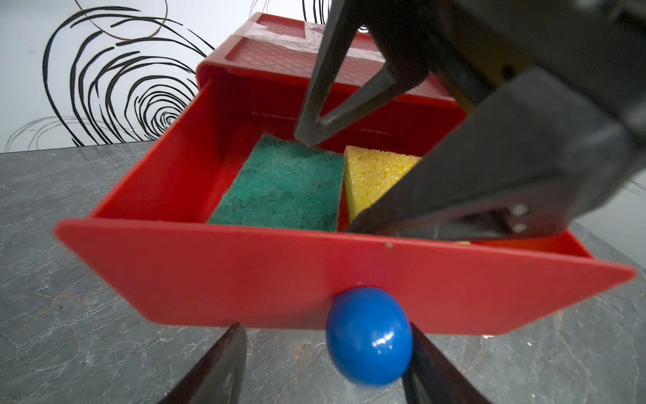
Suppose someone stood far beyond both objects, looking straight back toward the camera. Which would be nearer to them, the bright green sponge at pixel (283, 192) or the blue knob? The bright green sponge.
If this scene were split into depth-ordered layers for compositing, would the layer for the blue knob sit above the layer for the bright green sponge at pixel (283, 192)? Yes.
